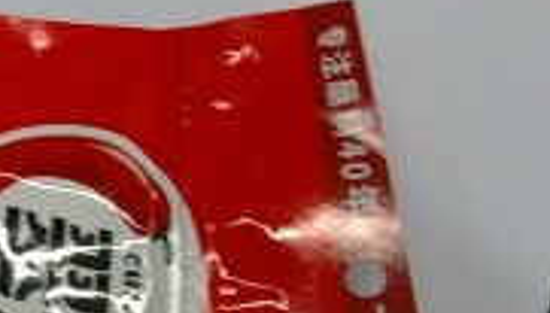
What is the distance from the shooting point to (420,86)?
0.203 meters

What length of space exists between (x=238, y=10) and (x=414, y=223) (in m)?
0.081

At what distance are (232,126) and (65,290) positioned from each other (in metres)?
0.056

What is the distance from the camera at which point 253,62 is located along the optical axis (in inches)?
6.75

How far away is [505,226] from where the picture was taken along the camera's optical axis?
182 mm

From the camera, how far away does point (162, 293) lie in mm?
136

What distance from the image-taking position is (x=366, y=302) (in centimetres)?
13.4

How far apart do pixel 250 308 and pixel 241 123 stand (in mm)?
48

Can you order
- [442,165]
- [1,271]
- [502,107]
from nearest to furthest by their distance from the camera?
[1,271], [442,165], [502,107]

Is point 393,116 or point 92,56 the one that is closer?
point 92,56

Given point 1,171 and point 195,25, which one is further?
point 195,25

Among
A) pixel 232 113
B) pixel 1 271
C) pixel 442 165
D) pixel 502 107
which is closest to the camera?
pixel 1 271

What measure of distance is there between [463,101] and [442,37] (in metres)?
0.026

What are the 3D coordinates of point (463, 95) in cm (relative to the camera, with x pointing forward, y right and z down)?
(20.6, 5.6, -1.8)

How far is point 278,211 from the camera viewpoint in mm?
148

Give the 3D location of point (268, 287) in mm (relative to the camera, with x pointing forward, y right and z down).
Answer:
(138, -1, 27)

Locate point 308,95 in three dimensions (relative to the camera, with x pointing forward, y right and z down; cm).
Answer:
(16.4, 0.8, -1.5)

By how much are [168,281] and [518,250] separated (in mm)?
95

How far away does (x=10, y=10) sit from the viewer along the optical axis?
0.175 m

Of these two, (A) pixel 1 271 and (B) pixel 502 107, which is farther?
(B) pixel 502 107

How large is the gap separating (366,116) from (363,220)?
0.027 m

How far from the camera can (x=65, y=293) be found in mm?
132

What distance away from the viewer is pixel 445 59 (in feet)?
0.701
